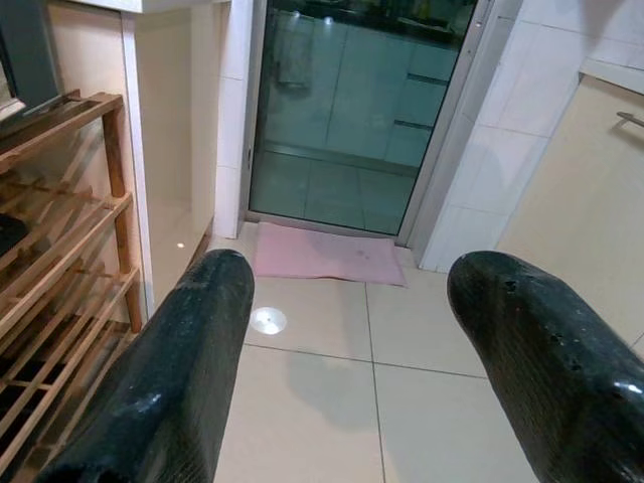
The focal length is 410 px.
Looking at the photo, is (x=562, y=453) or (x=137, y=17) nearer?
(x=562, y=453)

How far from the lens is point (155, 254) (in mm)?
850

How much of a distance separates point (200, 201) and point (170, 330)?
3.571 feet

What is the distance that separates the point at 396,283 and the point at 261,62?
769 mm

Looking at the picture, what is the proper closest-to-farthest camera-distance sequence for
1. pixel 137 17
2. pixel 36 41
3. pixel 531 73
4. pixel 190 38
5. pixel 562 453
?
pixel 562 453
pixel 36 41
pixel 137 17
pixel 190 38
pixel 531 73

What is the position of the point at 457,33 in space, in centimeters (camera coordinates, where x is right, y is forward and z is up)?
(37.8, 115.2, 57.0)

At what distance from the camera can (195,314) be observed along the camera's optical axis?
0.222 feet

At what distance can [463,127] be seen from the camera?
1.171 metres

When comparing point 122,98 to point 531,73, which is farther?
point 531,73

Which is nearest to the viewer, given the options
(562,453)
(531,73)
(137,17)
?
(562,453)

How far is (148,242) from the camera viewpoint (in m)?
0.807

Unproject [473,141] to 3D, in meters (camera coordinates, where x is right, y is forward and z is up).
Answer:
(0.423, 1.154, 0.268)

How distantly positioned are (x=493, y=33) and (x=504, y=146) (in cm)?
29.6

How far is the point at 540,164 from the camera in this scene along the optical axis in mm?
1172

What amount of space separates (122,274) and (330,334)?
53.0 cm

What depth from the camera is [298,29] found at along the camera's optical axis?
1165 mm

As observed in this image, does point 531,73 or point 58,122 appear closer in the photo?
point 58,122

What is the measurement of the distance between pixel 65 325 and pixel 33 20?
0.512 m

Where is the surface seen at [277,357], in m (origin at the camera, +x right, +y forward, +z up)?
(-0.110, 0.994, -0.293)

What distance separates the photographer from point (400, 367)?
103.5 centimetres

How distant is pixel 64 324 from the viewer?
752 millimetres

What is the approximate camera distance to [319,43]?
1187 mm
